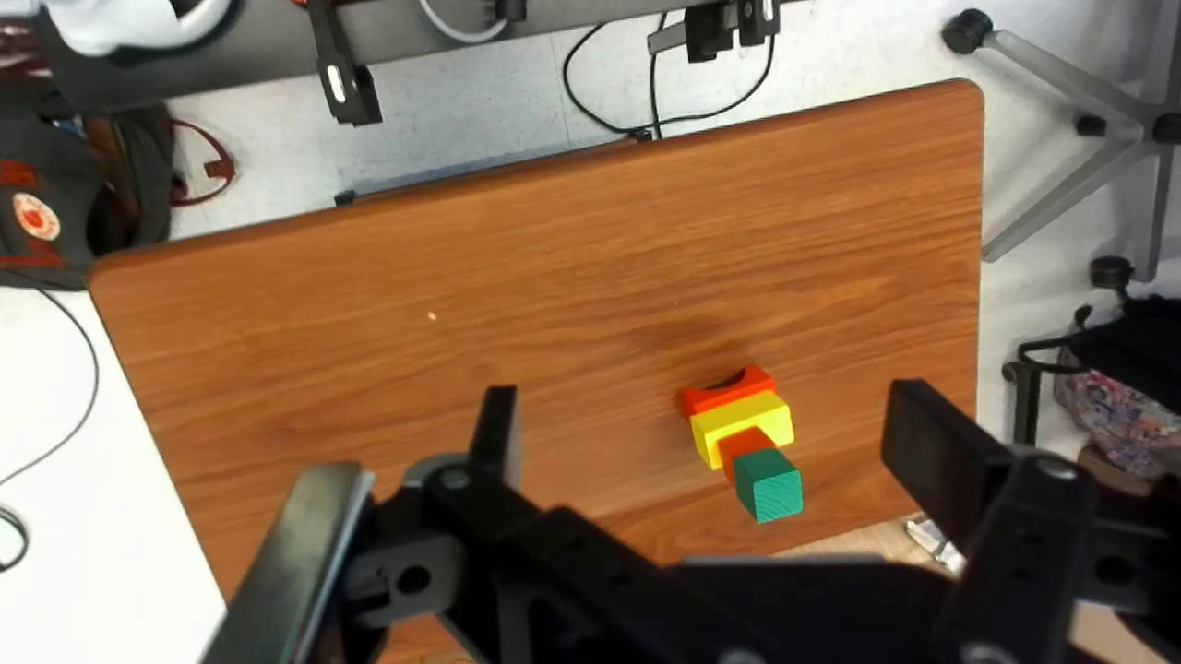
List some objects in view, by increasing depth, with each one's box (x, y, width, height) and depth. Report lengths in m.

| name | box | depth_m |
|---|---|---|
| green wooden block | [734, 449, 69, 75] | 0.413 |
| orange wooden block | [718, 426, 58, 60] | 0.455 |
| yellow wooden block | [689, 391, 105, 78] | 0.472 |
| orange wooden block | [679, 364, 96, 52] | 0.500 |
| dark gray backpack | [0, 74, 173, 216] | 0.966 |
| office chair | [941, 9, 240, 273] | 1.305 |

